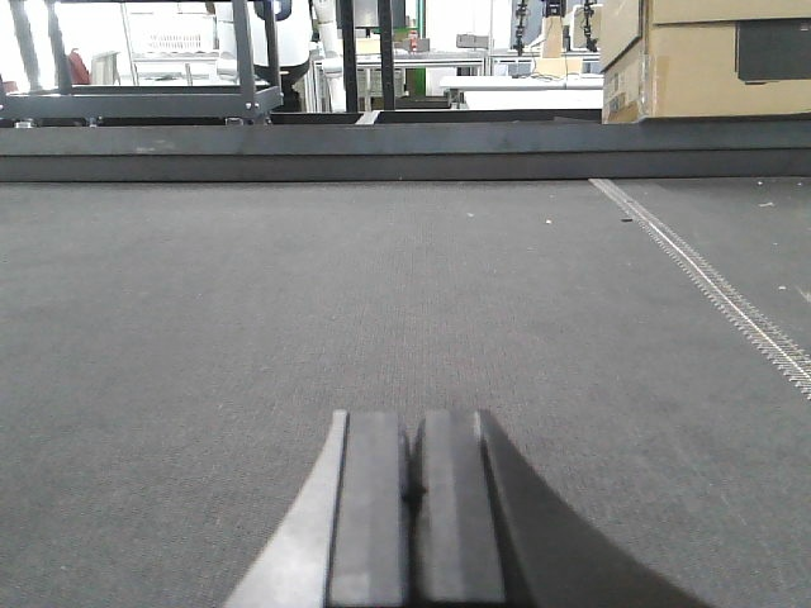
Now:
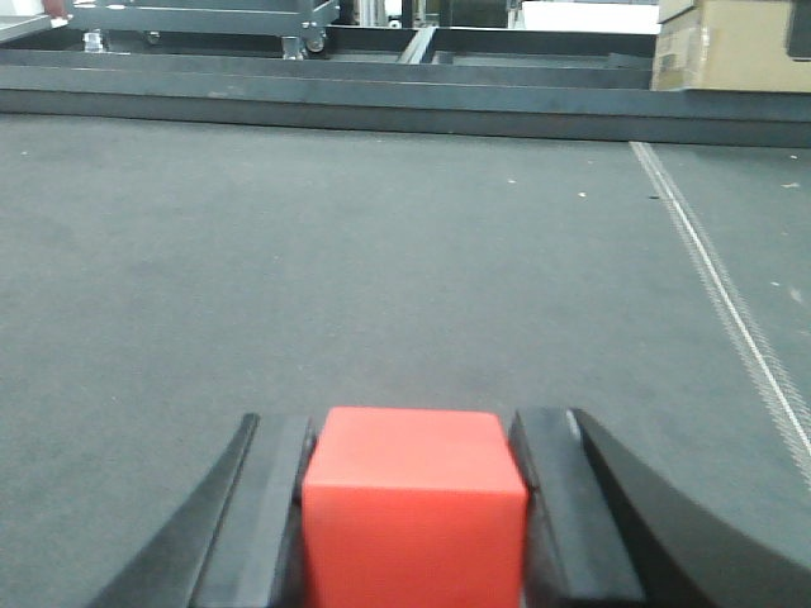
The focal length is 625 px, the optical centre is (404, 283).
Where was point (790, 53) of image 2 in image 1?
[741, 77]
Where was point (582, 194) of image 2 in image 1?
[548, 221]
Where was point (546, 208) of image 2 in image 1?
[512, 235]
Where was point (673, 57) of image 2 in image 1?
[622, 96]
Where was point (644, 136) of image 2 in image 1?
[603, 172]
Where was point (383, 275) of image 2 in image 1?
[329, 304]
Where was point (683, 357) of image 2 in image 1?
[701, 365]
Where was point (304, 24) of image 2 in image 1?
[247, 105]
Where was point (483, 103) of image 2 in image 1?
[433, 145]
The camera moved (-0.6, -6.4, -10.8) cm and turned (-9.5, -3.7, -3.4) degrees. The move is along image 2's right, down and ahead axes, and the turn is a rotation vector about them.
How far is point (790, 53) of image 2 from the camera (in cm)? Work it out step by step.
Match in image 1: (741, 77)
Lens distortion: small
Corrected for the turn = (741, 77) rotated by (9.5, 3.7, 3.4) degrees = (839, -32)
Parallax in y = -32 - 53 = -85 px
Pixels from centre = -32 - 283 = -315 px
Depth = (focal length * move down - pixels from centre * move ahead) / parallax = (625 * (-6.4) - (-315) * (-10.8)) / (-85) = (-4000 - 3402) / (-85) = -7402 / (-85) = 87.1 cm
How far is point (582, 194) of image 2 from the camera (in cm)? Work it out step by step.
Match in image 1: (548, 221)
Lens distortion: small
Corrected for the turn = (548, 221) rotated by (9.5, 3.7, 3.4) degrees = (603, 122)
Parallax in y = 122 - 194 = -72 px
Pixels from centre = 122 - 283 = -161 px
Depth = (focal length * move down - pixels from centre * move ahead) / parallax = (625 * (-6.4) - (-161) * (-10.8)) / (-72) = (-4000 - 1738.8) / (-72) = -5738.8 / (-72) = 79.7 cm
